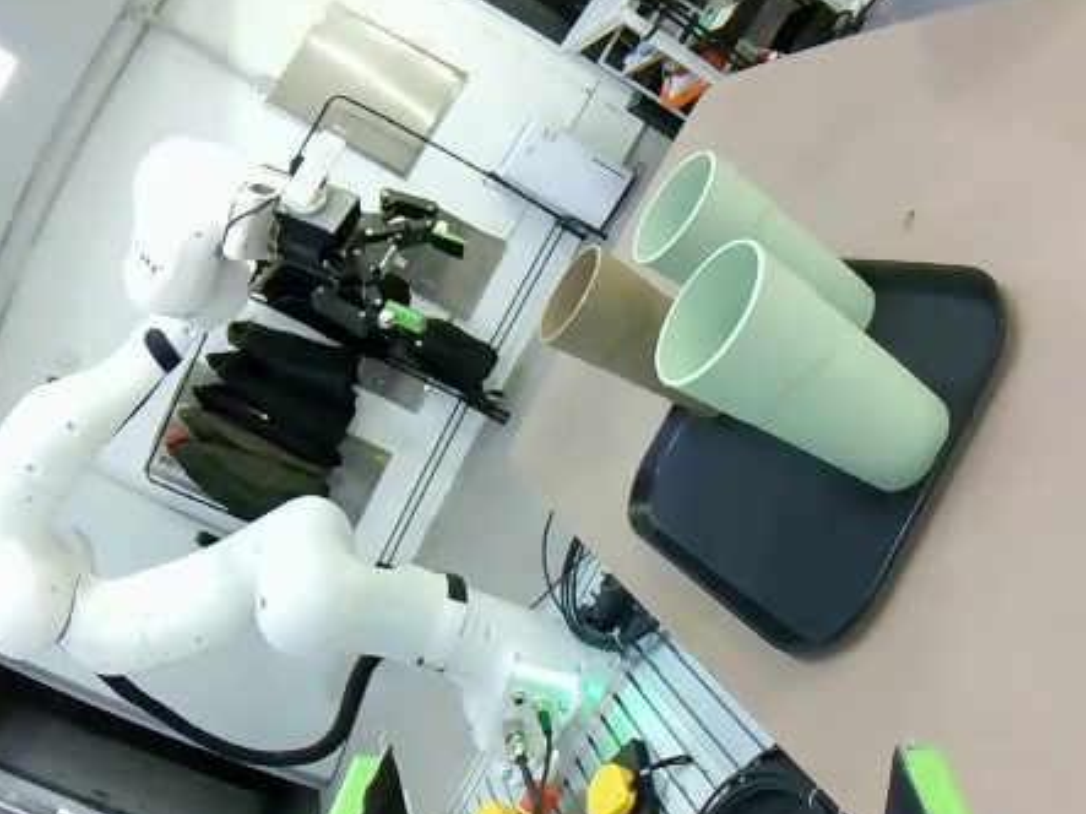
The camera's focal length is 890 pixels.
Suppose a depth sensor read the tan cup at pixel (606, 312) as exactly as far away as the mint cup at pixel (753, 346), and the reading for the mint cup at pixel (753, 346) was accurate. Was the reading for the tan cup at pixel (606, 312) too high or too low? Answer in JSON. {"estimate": "too low"}
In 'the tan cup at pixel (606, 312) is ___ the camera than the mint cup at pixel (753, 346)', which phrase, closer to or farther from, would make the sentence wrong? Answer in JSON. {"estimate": "closer to"}
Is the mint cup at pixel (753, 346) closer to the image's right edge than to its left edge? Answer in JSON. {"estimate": "yes"}
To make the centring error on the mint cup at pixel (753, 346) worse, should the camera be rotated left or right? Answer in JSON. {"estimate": "left"}
